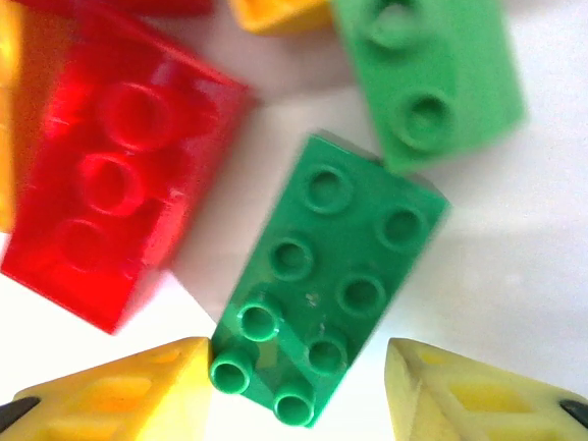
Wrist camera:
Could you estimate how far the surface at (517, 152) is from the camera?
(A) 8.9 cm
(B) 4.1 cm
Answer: (A)
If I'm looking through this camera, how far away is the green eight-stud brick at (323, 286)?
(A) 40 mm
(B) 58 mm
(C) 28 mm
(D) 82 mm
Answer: (D)
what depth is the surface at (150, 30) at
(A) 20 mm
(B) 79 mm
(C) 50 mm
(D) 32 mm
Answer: (B)
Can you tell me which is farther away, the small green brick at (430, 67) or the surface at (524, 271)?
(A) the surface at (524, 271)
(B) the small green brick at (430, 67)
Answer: (A)
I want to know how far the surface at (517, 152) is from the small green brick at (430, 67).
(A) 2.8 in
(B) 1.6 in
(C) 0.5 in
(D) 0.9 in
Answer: (B)
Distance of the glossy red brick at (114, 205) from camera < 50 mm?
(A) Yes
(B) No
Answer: (B)
